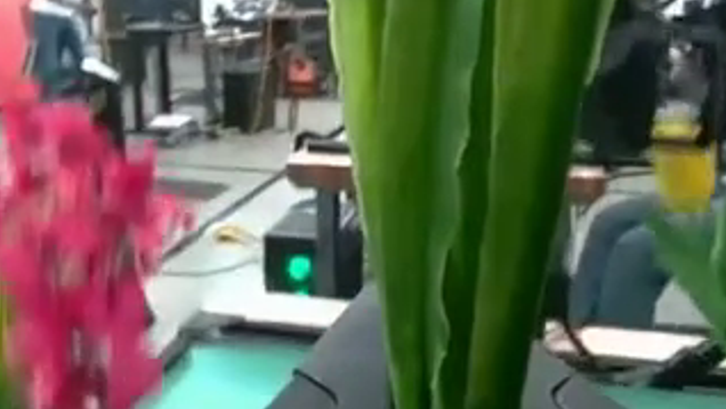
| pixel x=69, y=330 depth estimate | 239 mm |
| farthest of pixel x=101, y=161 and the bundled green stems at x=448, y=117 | Pixel x=101, y=161 |
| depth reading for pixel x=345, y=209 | 2033 mm |
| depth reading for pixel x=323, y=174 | 1883 mm |
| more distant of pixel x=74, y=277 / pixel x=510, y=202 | Pixel x=74, y=277 |
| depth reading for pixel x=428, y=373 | 75 mm |
